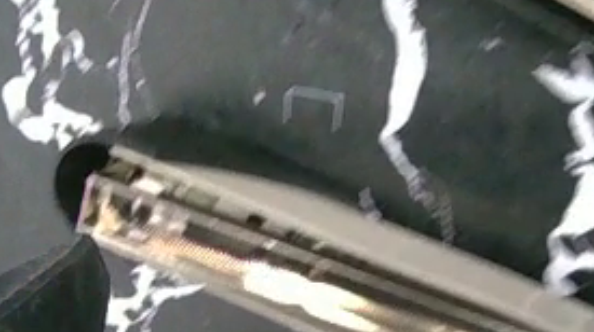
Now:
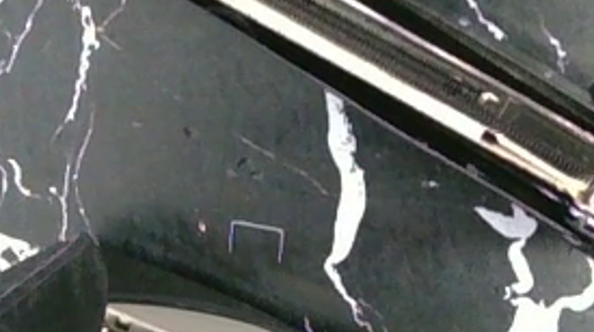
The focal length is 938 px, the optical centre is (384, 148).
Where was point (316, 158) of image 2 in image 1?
[372, 21]
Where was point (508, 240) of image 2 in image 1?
[570, 104]
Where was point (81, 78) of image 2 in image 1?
out of view
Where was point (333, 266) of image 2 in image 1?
[392, 134]
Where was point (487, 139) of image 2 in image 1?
out of view
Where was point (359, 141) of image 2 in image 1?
out of view
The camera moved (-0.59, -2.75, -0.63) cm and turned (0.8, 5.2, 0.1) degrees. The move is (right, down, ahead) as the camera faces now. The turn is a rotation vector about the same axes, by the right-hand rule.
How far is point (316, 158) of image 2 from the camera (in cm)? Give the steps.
Same point in image 1: (372, 21)
Lens distortion: small
Corrected for the turn = (372, 21) rotated by (-0.8, -5.2, -0.1) degrees = (286, 34)
Disparity in y = 34 − 158 = -124 px
Pixels from centre = 34 − 148 = -114 px
Depth = (focal length × move down − pixels from centre × move ahead) / disparity = (938 × (-2.75) − (-114) × (-0.63)) / (-124) = (-2579.5 − 71.82) / (-124) = -2651.32 / (-124) = 21.4 cm
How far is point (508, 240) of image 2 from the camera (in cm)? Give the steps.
Same point in image 1: (570, 104)
Lens distortion: small
Corrected for the turn = (570, 104) rotated by (-0.8, -5.2, -0.1) degrees = (483, 117)
Disparity in y = 117 − 240 = -123 px
Pixels from centre = 117 − 148 = -31 px
Depth = (focal length × move down − pixels from centre × move ahead) / disparity = (938 × (-2.75) − (-31) × (-0.63)) / (-123) = (-2579.5 − 19.53) / (-123) = -2599.03 / (-123) = 21.1 cm
